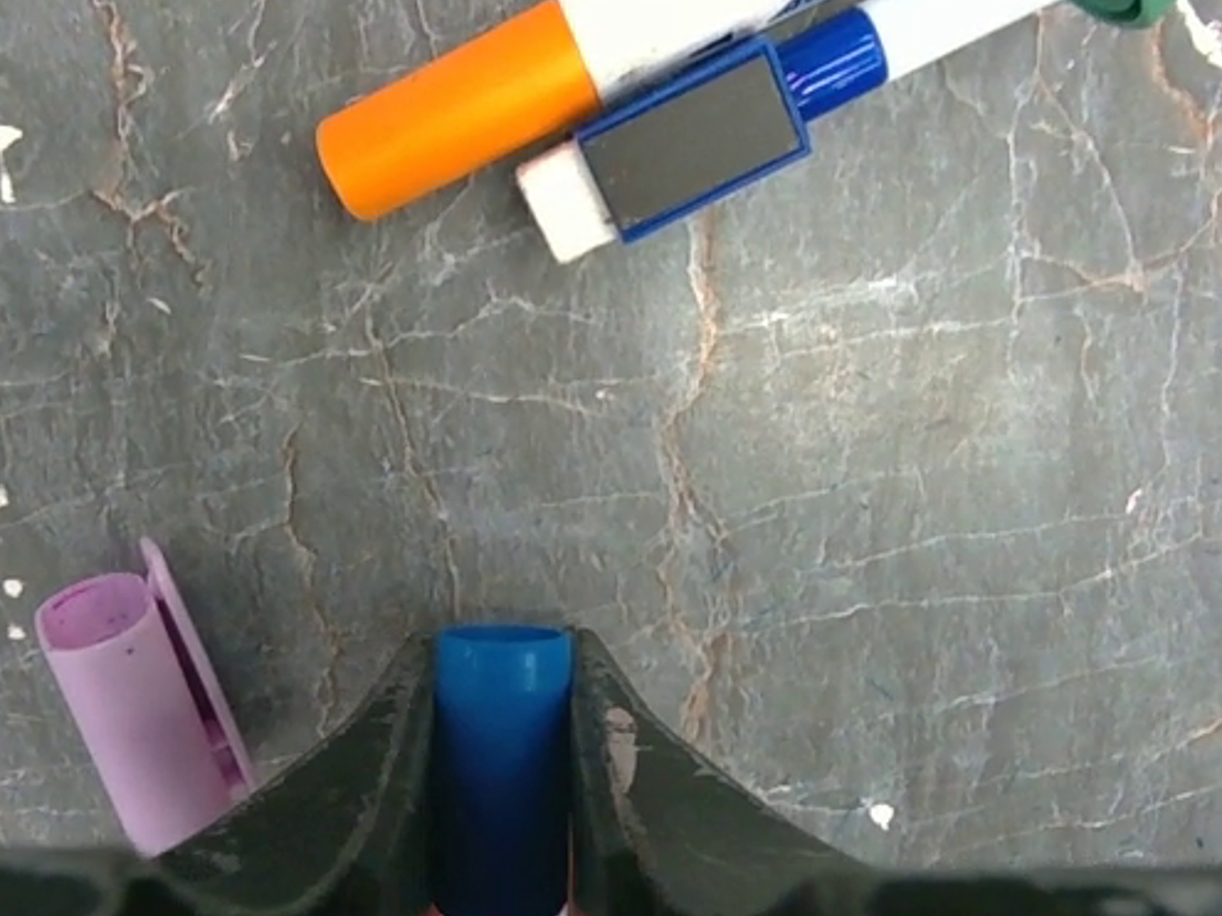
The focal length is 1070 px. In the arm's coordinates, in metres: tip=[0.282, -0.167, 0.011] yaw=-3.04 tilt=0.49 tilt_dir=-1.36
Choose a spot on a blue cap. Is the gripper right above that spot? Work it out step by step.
Blue cap: at (504, 665)
Going straight down, the gripper lands at: (503, 652)
Error right in the picture: about 0.001 m
Error up in the picture: about 0.011 m
Picture right, in the arm's axes = (cos(yaw), sin(yaw)) = (cos(-3.04), sin(-3.04)) = (-0.995, -0.101)
Picture up, in the arm's axes = (-sin(yaw), cos(yaw)) = (0.101, -0.995)
Move = error right * picture right + error up * picture up = 0.001 * (-0.995, -0.101) + 0.011 * (0.101, -0.995) = (0.000, -0.011) m
New position = tip + move = (0.282, -0.167) + (0.000, -0.011) = (0.282, -0.178) m
Distance to move = sqrt(0.000^2 + (-0.011)^2) = 0.011 m
Lined up (within 0.02 m)? 0.011 < 0.02, so yes
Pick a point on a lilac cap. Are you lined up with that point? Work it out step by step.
Lilac cap: at (119, 640)
Going straight down, the gripper lands at: (503, 652)
Error right in the picture: about -0.046 m
Error up in the picture: about 0.011 m
Picture right, in the arm's axes = (cos(yaw), sin(yaw)) = (cos(-3.04), sin(-3.04)) = (-0.995, -0.101)
Picture up, in the arm's axes = (-sin(yaw), cos(yaw)) = (0.101, -0.995)
Move = error right * picture right + error up * picture up = -0.046 * (-0.995, -0.101) + 0.011 * (0.101, -0.995) = (0.047, -0.006) m
New position = tip + move = (0.282, -0.167) + (0.047, -0.006) = (0.329, -0.173) m
Distance to move = sqrt(0.047^2 + (-0.006)^2) = 0.047 m
Lined up (within 0.02 m)? 0.047 >= 0.02, so no
